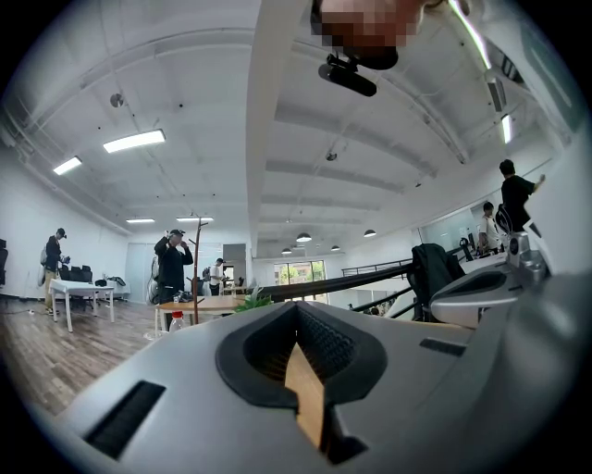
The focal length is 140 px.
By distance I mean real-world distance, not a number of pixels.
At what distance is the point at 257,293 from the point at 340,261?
6.746m

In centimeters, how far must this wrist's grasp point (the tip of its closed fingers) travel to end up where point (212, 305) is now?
167.7

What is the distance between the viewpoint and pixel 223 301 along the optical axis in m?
1.539

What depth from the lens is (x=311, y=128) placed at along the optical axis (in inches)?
81.80

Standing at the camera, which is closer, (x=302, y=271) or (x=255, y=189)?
(x=255, y=189)

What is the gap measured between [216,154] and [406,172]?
5379 mm

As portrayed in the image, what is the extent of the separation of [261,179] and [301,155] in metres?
1.912

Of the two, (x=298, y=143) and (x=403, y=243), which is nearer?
(x=298, y=143)

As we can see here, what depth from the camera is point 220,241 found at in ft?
14.925

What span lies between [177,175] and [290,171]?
2.869 m

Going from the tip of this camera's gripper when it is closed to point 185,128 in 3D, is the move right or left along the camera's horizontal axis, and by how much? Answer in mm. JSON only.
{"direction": "left", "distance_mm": 1932}

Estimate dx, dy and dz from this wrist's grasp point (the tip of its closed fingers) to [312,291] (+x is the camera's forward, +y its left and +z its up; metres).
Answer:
(0.667, -0.085, -0.269)

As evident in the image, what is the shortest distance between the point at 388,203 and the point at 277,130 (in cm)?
557.7

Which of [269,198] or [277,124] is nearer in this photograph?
[277,124]

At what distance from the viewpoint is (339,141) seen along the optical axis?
8.028 ft

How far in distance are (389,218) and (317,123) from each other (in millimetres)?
5350

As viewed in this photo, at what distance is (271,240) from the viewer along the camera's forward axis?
20.817ft

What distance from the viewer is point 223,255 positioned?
4540mm

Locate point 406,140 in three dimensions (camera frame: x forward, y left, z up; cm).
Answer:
(237.8, -259.0, 224.7)

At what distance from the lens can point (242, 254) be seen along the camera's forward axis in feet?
15.591

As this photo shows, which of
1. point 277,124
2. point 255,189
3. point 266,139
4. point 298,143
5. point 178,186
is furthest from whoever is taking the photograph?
point 178,186

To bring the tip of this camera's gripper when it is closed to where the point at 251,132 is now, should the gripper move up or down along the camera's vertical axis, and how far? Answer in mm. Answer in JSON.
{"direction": "up", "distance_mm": 854}

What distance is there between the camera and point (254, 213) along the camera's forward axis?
2398 millimetres

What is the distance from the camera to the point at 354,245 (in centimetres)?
660.4

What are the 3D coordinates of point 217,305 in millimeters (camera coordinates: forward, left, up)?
(1274, 828, -744)

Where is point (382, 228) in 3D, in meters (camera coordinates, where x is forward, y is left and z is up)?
(5.836, -3.981, 0.351)

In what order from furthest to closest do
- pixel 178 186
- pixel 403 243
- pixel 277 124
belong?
pixel 403 243 → pixel 178 186 → pixel 277 124
